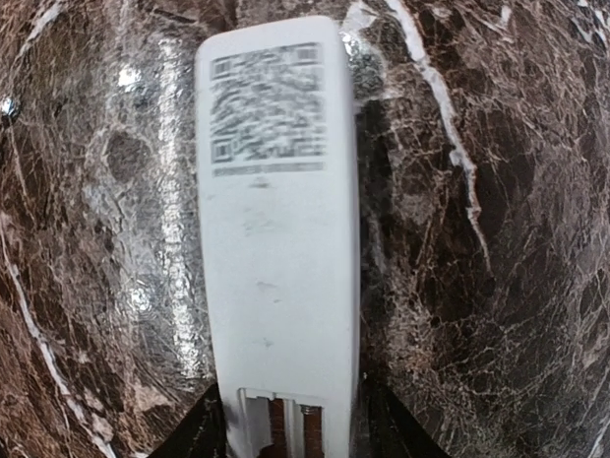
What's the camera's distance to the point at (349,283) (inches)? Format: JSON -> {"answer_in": 2.8}
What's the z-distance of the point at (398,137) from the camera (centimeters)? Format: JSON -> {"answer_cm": 9.2}
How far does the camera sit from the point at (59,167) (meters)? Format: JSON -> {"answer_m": 0.095}
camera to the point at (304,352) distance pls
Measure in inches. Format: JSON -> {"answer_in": 2.9}
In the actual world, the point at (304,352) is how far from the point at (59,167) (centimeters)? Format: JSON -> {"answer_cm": 10.2}
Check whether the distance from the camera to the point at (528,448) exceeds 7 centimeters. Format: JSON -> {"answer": true}
